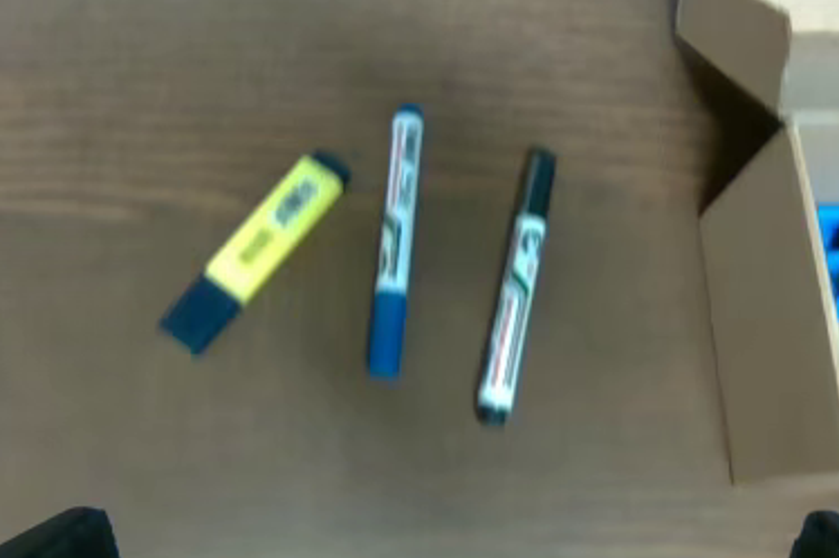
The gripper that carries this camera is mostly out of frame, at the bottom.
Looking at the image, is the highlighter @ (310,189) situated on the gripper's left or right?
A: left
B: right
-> A
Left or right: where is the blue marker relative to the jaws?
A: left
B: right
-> A
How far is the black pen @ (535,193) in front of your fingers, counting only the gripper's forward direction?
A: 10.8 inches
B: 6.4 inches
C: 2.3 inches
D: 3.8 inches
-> A
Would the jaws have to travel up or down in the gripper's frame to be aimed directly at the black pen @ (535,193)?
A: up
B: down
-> B
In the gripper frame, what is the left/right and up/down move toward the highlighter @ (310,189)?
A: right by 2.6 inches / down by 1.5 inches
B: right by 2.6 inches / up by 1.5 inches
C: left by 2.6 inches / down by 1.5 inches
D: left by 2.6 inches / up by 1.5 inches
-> C
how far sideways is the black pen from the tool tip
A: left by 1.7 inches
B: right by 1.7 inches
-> B
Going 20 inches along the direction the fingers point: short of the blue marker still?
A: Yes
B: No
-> B
